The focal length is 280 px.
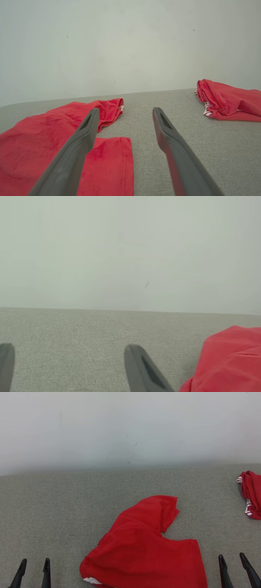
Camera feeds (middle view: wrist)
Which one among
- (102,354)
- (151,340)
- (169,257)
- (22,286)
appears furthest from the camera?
(169,257)

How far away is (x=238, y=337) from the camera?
0.34 meters

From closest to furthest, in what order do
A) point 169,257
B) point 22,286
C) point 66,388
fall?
1. point 66,388
2. point 22,286
3. point 169,257

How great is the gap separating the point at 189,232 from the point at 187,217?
0.03 metres

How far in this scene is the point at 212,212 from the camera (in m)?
0.72

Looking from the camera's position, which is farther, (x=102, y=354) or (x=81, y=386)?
(x=102, y=354)

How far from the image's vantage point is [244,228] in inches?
29.95

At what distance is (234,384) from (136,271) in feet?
1.63

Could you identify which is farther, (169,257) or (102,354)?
(169,257)

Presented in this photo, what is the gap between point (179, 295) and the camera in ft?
2.53

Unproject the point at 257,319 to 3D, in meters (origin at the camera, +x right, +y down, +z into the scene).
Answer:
(0.235, 0.052, 0.585)

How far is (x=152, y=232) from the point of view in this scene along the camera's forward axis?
69.6 centimetres

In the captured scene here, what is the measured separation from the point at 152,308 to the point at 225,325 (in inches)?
10.42

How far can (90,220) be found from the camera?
2.116 ft

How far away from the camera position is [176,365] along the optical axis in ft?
1.18

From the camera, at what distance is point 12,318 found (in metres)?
0.42

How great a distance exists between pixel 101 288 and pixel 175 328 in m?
0.28

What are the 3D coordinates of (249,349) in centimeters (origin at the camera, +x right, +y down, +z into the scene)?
(11.5, 5.6, 29.7)

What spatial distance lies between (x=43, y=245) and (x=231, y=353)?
18.61 inches

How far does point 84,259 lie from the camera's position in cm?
66.7

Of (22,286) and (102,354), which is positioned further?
(22,286)

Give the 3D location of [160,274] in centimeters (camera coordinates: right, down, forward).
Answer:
(7.1, -4.6, 73.6)

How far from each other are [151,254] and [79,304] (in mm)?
209
